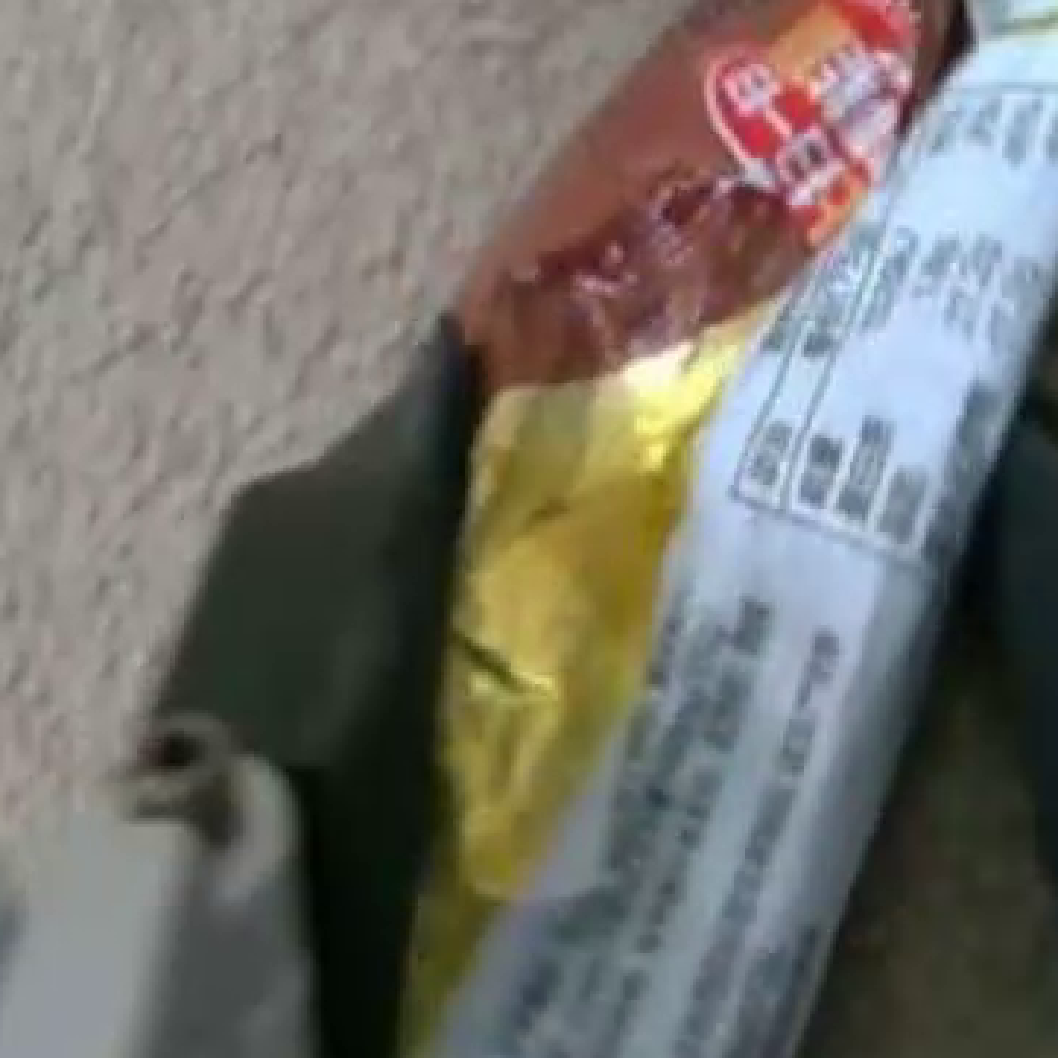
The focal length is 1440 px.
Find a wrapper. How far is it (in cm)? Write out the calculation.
Position in the image: (755, 314)
Edge pixels: (459, 318), (975, 500)
Size in pixels = sqrt((975 - 459)^2 + (500 - 318)^2) = 547 px
True size: about 4.3 cm
Depth = focal length * true size / size in pixels = 1440 * 4.3 / 547 = 11.3 cm
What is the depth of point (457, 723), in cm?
11.2
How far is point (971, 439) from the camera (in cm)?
10.9
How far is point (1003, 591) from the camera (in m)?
0.112
